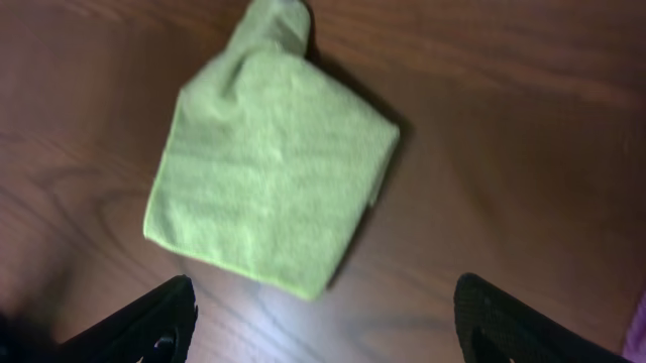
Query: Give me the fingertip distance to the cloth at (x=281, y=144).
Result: That's about 21 cm.
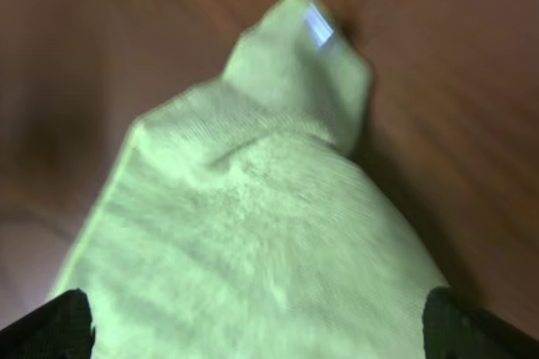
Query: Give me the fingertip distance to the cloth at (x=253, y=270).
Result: That's about 17 cm.
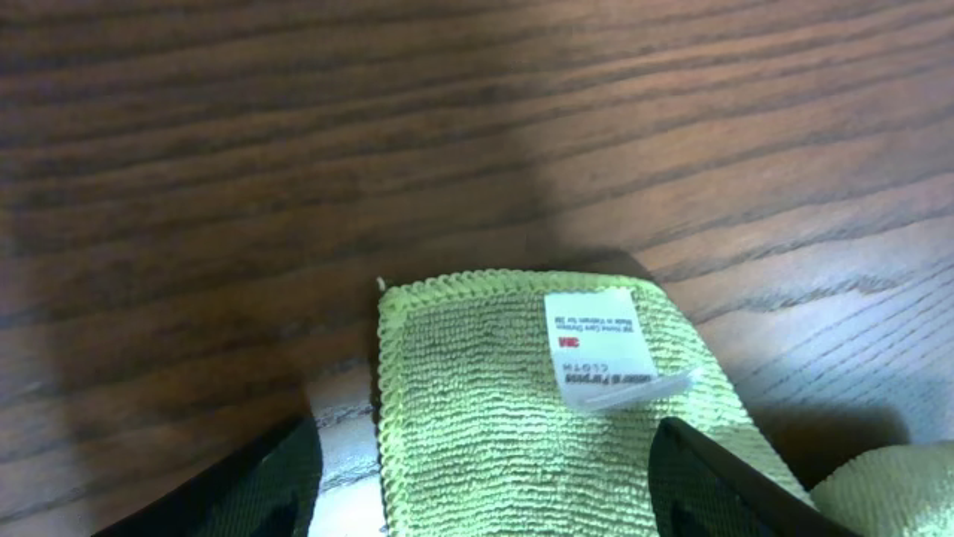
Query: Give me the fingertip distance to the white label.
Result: That's about 3 cm.
